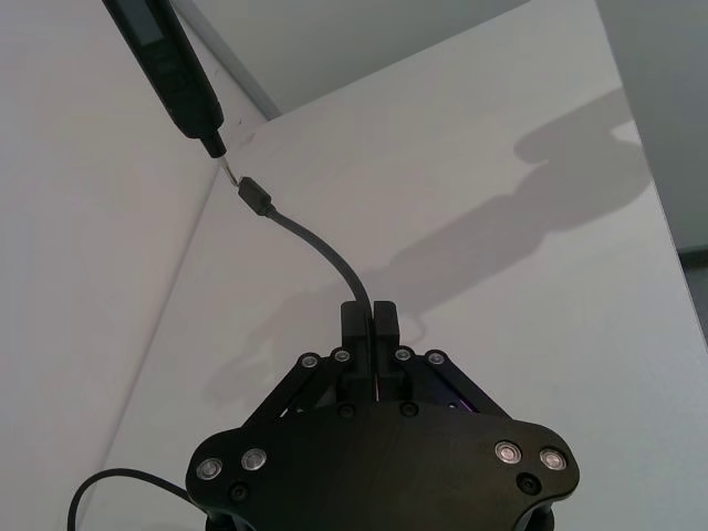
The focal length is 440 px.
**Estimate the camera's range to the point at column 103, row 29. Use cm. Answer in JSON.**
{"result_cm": 62.5}

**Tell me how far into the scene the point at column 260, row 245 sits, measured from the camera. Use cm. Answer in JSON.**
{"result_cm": 53.0}

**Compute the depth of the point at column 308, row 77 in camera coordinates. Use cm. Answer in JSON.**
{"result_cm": 73.9}

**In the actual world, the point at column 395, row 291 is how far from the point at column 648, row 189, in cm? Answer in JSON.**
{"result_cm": 19.9}

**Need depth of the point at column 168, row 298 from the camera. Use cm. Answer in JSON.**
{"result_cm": 60.5}

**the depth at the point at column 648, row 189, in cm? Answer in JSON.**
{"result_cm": 30.8}

